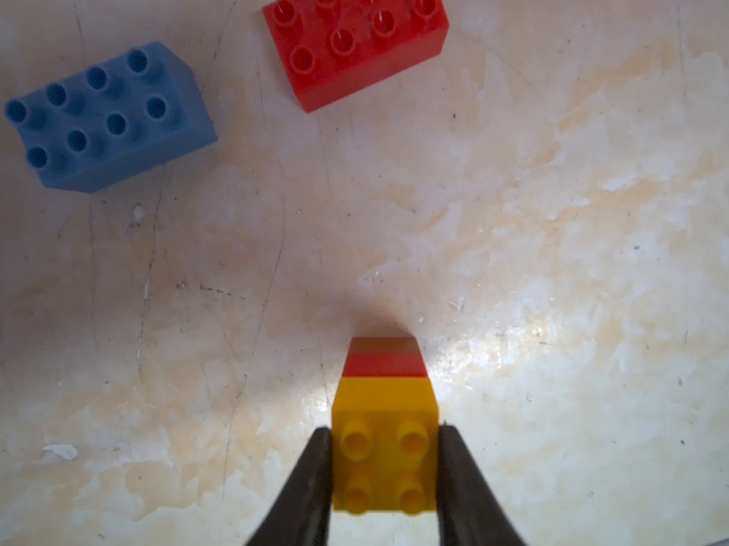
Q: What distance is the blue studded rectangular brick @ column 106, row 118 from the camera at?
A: 118 millimeters
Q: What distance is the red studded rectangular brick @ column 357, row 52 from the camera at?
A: 115 millimeters
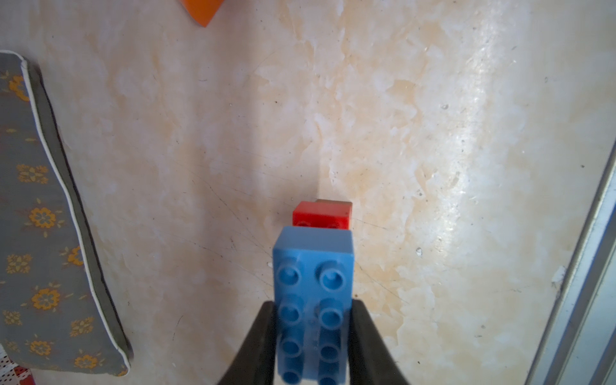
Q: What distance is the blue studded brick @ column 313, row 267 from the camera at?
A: 80 millimeters
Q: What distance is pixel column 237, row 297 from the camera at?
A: 244 millimeters
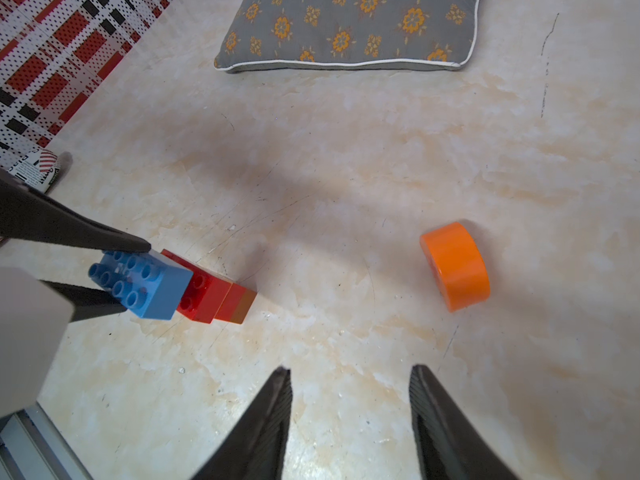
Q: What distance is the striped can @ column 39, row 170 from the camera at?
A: 478 millimeters
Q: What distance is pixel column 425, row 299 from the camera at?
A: 223 millimeters
